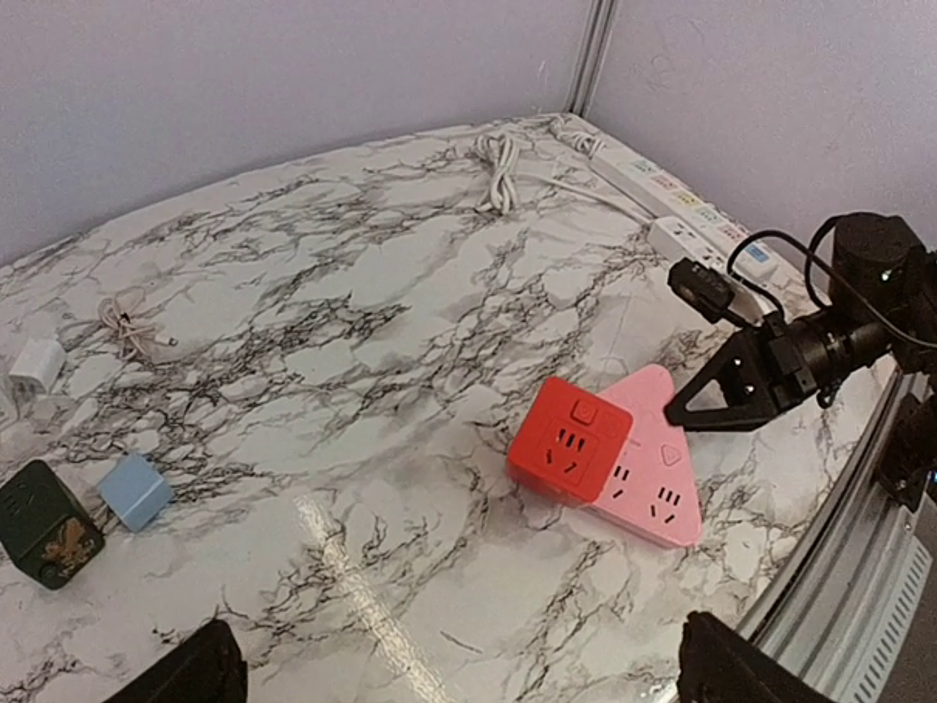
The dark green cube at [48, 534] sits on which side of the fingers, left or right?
left
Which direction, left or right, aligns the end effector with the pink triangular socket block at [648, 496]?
right
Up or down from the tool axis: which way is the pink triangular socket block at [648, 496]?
down
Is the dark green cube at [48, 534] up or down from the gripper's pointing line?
down
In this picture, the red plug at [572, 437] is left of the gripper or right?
right
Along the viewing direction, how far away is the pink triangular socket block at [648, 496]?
0.338 m
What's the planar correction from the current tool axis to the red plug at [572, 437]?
right 0.065 m, down 0.065 m
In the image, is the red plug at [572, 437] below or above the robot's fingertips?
above
